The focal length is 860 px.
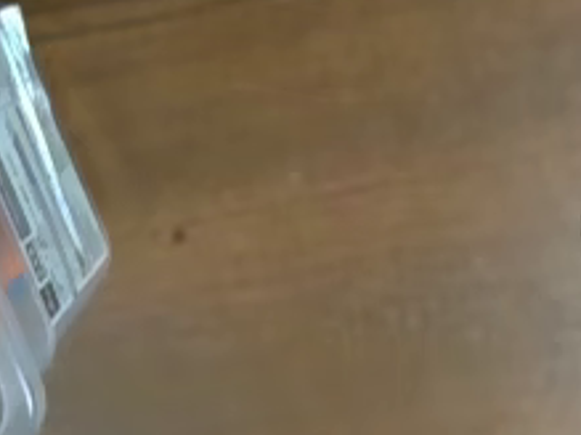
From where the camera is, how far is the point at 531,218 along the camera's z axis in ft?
0.96

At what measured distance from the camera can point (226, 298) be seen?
318 millimetres

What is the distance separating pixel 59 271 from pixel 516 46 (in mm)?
159

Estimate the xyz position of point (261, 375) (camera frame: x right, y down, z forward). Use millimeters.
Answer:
(-10, 58, 327)

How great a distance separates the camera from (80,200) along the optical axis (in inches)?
11.57

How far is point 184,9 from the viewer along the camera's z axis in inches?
11.11

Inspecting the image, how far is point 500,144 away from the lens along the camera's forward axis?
0.28 metres

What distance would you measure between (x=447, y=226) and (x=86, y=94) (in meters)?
0.13

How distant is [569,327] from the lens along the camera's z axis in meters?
0.30

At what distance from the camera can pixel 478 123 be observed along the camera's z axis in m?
0.28

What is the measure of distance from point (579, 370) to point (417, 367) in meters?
0.06

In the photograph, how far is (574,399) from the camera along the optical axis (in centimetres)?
31.4

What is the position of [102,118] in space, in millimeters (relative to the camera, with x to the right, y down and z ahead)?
(-65, -35, 299)

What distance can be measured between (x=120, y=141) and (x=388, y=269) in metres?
0.10

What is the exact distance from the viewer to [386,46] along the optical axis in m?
0.28

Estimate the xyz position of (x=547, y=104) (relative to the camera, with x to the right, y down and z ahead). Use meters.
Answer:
(0.085, -0.037, 0.277)

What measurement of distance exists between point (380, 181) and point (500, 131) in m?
0.04
